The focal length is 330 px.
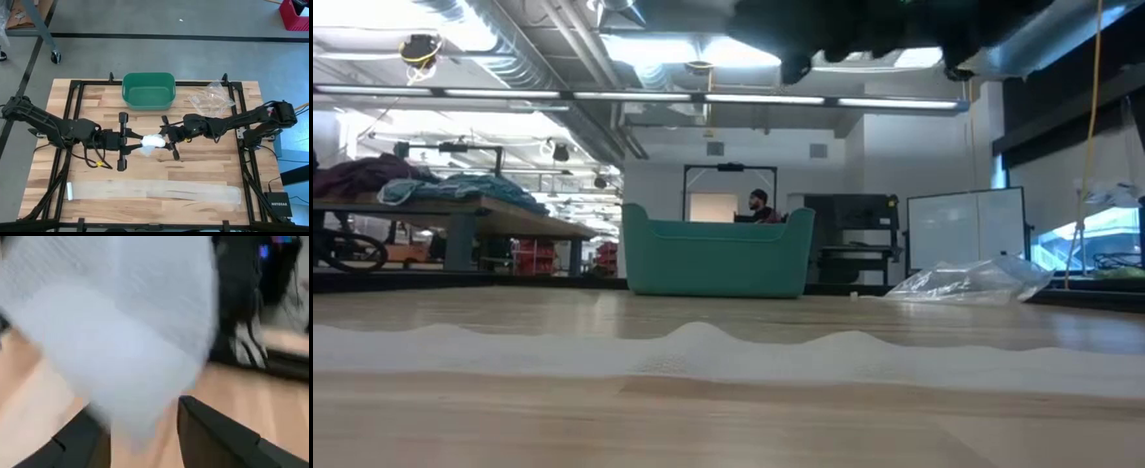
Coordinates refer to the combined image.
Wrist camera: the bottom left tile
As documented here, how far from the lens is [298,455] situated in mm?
414

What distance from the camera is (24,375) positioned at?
0.456 meters

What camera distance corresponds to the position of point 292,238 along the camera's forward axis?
245.1cm

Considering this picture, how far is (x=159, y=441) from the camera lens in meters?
0.393

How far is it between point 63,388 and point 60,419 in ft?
0.205

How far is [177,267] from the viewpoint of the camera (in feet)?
0.312

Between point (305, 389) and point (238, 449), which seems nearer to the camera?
point (238, 449)

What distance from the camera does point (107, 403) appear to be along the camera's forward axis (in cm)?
9.2

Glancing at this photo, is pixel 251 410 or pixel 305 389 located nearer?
pixel 251 410

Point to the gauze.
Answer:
[115,311]

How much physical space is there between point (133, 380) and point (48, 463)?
3.9cm

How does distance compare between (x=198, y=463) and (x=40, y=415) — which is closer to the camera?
(x=198, y=463)

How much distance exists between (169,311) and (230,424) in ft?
0.115

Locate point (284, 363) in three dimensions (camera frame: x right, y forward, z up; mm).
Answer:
(212, 568, -20)

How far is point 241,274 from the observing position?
476mm

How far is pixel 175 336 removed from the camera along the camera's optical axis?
0.096m

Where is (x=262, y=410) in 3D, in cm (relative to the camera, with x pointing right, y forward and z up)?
(14.9, 47.7, -8.2)

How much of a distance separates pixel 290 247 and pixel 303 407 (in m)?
2.275
